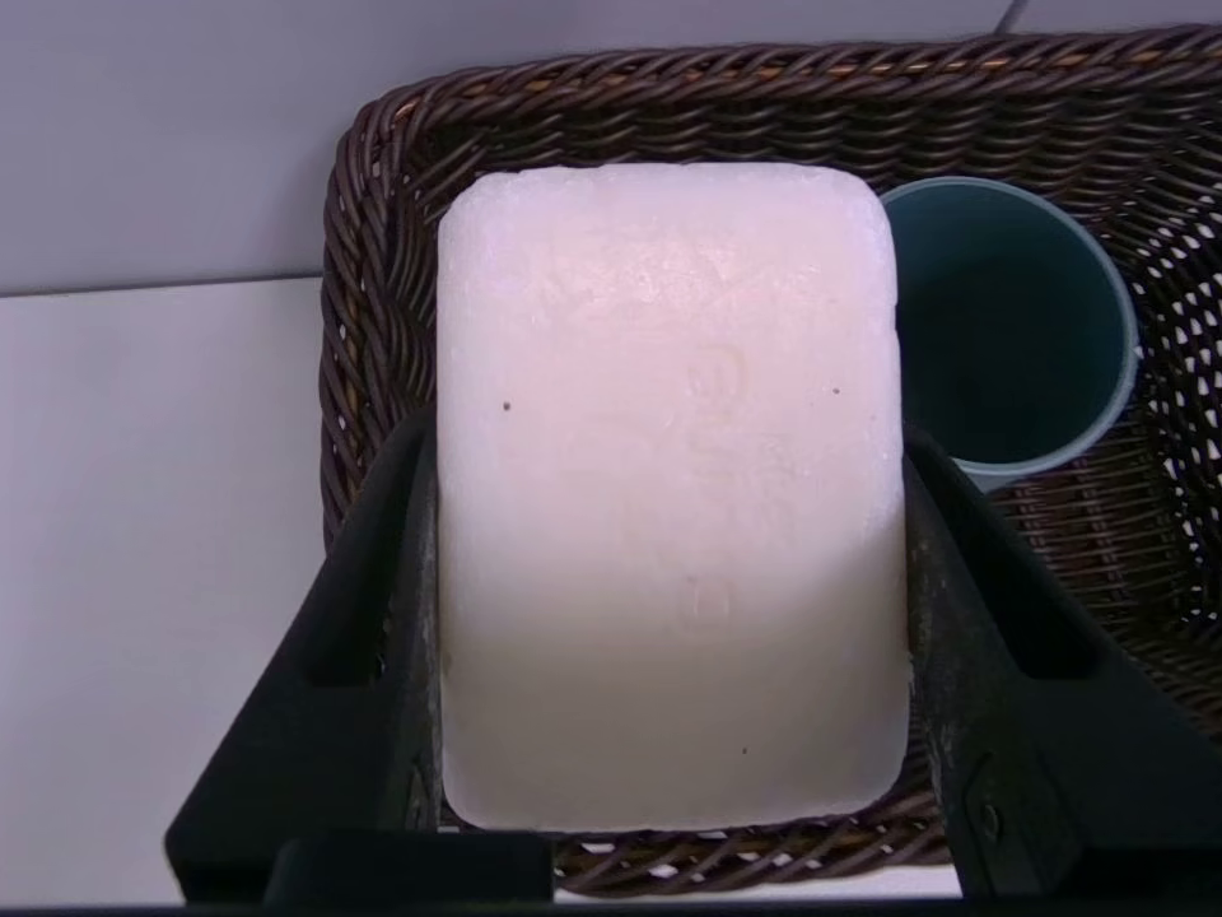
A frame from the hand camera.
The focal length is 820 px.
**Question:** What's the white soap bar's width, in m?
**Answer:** 0.062 m

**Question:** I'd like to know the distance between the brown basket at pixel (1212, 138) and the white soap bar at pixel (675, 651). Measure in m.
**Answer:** 0.249 m

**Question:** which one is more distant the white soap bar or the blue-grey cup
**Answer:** The blue-grey cup

